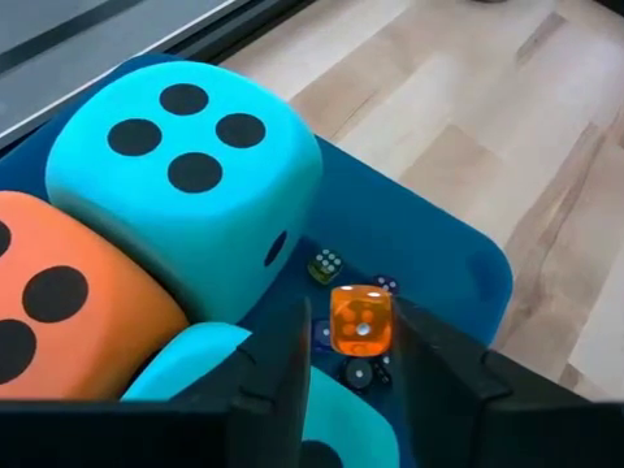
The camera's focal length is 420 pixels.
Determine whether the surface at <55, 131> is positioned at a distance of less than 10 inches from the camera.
Yes

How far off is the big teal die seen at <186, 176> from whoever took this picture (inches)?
5.4 inches

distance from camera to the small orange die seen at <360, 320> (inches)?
4.2 inches

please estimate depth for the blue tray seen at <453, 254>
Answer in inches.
7.0 inches

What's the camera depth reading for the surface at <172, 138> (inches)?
5.6 inches

